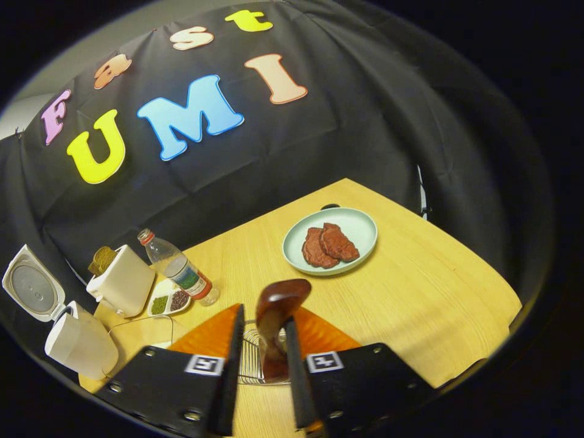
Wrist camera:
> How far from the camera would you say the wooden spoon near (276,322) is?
about 0.104 m
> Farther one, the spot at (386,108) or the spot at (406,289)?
the spot at (386,108)
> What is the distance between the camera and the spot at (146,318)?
about 0.353 m
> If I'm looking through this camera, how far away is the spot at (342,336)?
about 0.092 m
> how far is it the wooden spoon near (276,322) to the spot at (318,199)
about 0.530 m
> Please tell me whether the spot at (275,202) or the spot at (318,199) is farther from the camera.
the spot at (275,202)
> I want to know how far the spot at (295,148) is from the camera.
about 0.709 m
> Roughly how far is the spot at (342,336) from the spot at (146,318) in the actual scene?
about 0.538 m
